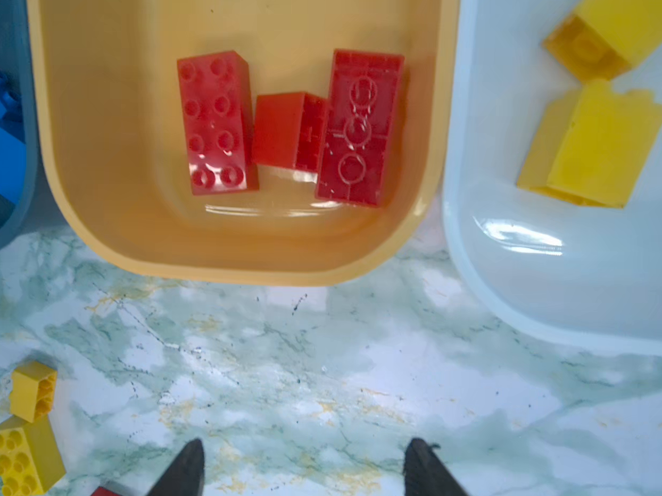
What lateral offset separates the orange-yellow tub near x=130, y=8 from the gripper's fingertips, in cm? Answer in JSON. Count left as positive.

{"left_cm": 8.7}

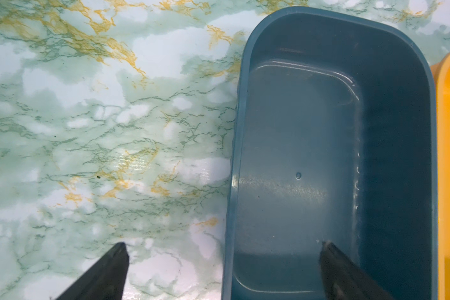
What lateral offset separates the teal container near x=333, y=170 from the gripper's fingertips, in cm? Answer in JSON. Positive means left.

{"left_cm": -11.9}

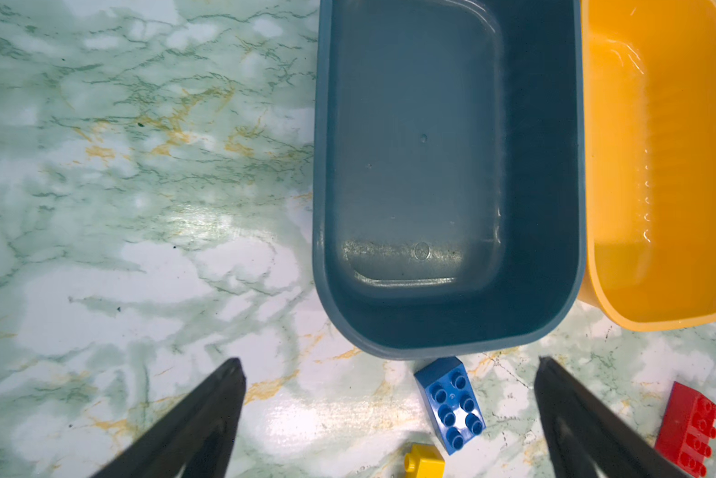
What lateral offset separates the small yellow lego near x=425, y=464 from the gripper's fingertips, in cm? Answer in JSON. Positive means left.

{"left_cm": -2.8}

